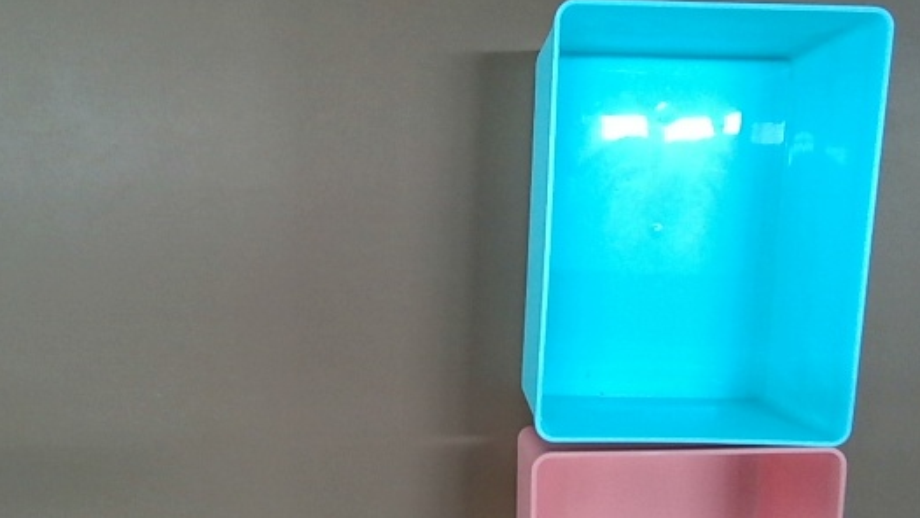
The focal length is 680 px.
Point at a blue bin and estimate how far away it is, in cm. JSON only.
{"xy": [709, 132], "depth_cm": 58.1}
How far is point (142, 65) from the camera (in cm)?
57.1
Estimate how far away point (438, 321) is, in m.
0.595
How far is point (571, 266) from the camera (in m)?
0.593
